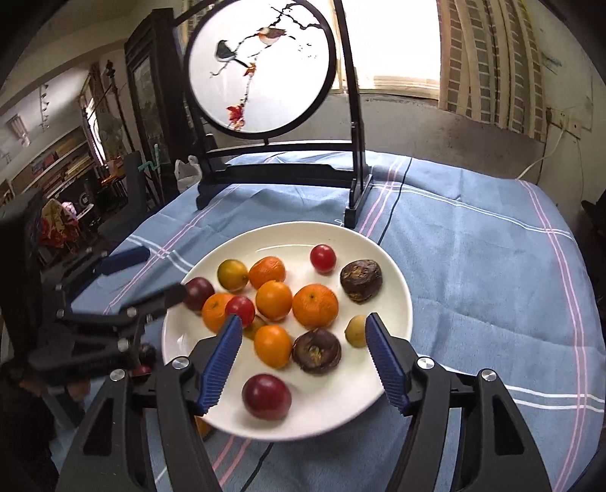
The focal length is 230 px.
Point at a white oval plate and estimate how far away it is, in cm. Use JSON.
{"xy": [325, 402], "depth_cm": 16.1}
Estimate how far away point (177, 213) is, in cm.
46.8
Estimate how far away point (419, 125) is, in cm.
77.0
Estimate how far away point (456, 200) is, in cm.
35.1
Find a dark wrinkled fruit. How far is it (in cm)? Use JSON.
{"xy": [363, 275], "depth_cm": 22.5}
